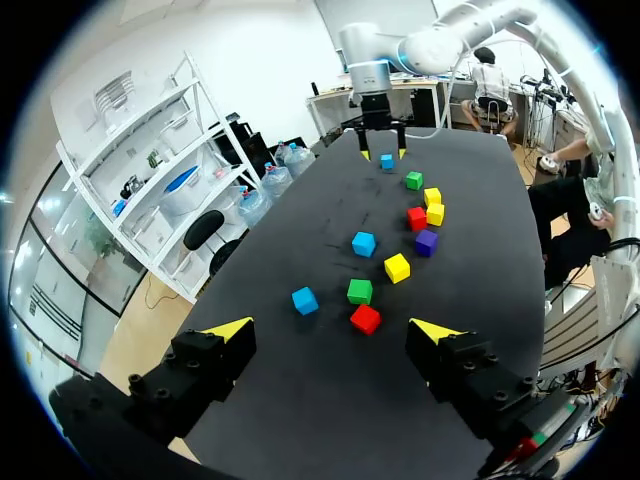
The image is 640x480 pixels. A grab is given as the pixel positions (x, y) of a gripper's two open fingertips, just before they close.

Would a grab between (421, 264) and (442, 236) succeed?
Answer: Yes

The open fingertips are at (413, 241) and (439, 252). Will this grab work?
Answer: Yes

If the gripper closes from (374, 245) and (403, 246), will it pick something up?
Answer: No

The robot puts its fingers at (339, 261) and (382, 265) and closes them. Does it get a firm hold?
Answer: No

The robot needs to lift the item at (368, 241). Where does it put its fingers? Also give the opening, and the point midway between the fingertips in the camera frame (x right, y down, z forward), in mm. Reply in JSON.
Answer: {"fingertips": [[348, 257], [381, 239]], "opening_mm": 71, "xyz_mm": [65, 7, 382]}

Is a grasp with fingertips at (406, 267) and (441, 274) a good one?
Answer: No

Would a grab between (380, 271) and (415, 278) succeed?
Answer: Yes

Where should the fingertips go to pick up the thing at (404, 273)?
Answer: [[383, 279], [411, 265]]

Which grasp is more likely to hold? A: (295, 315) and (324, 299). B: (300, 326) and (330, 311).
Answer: A

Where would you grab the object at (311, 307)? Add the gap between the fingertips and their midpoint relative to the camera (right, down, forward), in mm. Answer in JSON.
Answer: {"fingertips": [[294, 310], [322, 296]], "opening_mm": 53, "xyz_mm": [-36, 99, 342]}

